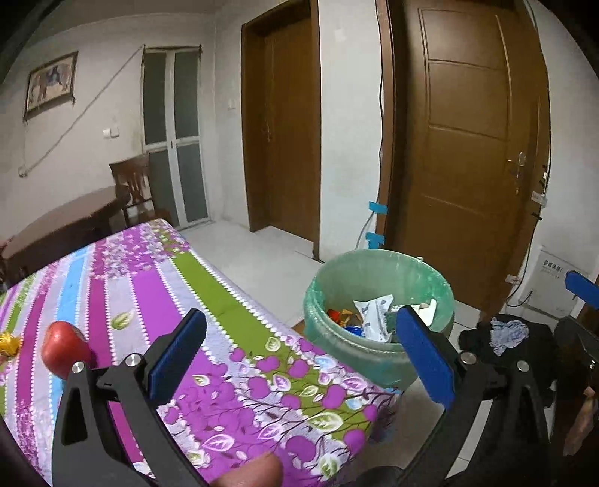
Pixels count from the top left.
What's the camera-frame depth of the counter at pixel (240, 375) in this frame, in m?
0.199m

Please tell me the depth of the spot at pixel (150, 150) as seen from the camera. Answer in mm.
1795mm

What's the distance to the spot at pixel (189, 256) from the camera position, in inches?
16.3in

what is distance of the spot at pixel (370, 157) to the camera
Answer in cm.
119.9cm

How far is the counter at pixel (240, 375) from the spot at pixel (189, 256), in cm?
28.9cm

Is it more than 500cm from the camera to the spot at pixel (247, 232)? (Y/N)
N

